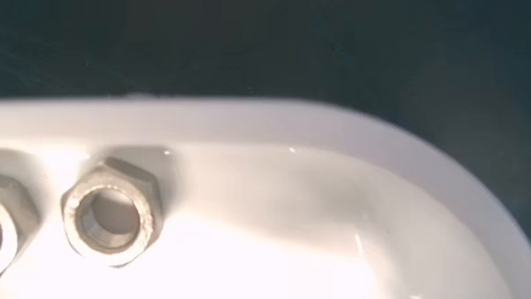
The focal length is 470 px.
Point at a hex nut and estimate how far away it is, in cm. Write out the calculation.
Position in the image: (109, 206)
Endpoints: (75, 250), (152, 176)
Size in the image = √((152 − 75)² + (250 − 176)²) = 107 px
Actual size ≈ 2.7 cm
Depth = focal length × actual size ÷ size in the image = 470 × 2.7 ÷ 107 = 11.9 cm
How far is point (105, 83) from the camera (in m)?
0.126
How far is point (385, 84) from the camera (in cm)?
12.8
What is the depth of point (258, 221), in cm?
13.1
